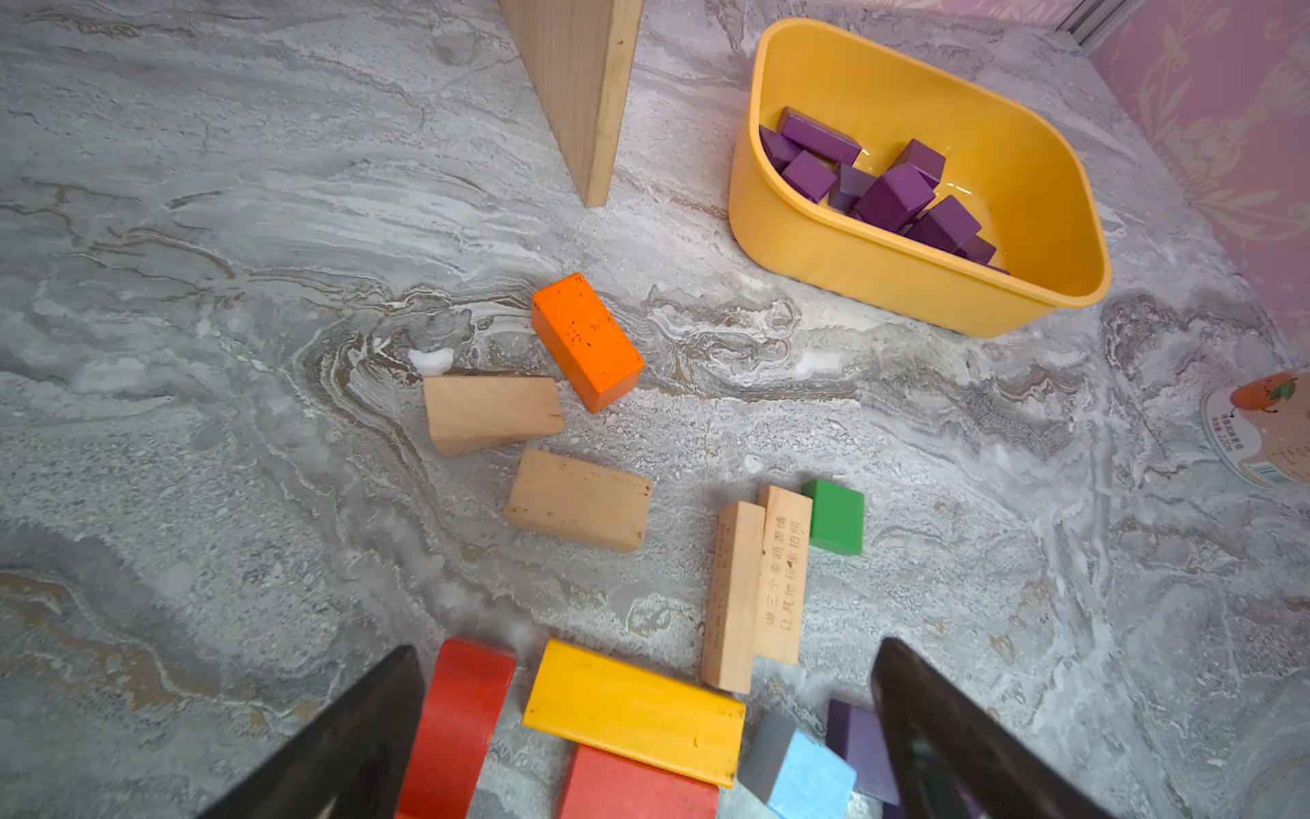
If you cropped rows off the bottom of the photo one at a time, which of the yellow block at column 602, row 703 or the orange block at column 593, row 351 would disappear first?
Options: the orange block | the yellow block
the yellow block
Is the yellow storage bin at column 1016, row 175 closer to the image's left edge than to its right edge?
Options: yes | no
no
